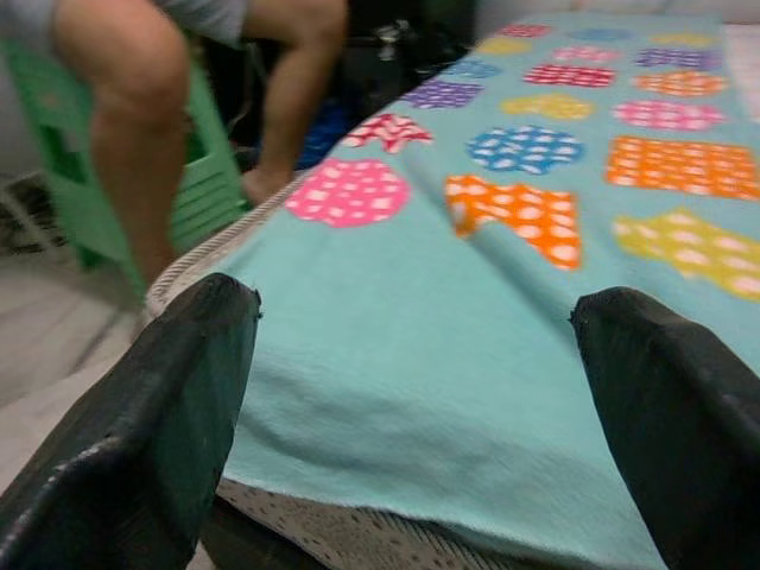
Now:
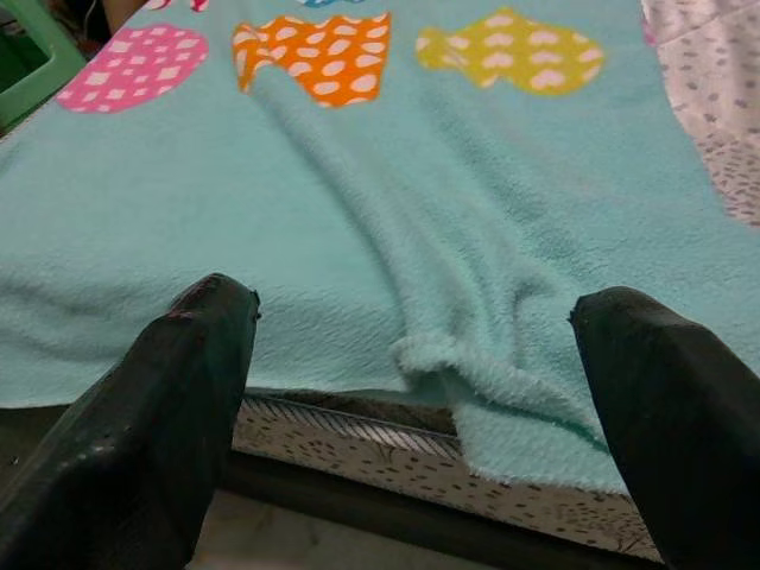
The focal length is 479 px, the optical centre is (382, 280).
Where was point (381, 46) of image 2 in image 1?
[570, 221]
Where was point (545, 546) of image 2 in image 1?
out of view
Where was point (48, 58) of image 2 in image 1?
[206, 154]
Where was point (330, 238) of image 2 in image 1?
[583, 396]
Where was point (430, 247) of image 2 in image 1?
hidden
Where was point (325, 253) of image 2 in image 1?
[583, 410]
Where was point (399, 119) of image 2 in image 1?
hidden
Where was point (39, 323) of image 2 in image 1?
[278, 410]
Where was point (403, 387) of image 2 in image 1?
out of view
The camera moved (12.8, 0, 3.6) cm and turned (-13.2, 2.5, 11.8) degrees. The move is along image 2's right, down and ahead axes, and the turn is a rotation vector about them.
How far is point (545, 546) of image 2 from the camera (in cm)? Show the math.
Match in image 1: out of view, so can't triangulate
Depth by eye ≈ 34.4 cm
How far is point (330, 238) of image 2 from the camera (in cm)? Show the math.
Match in image 1: (583, 396)
Lens distortion: small
With the camera's turn undone = (583, 396) rotated by (13.2, -2.5, -11.8) degrees = (563, 244)
Shift in x = 563 - 330 = 233 px
Pixels from centre = 563 - 382 = 181 px
Depth = (focal length * move right - pixels from centre * move ahead) / shift = (479 * 12.8 - 181 * 3.6) / 233 = (6131.2 - 651.6) / 233 = 5479.6 / 233 = 23.5 cm
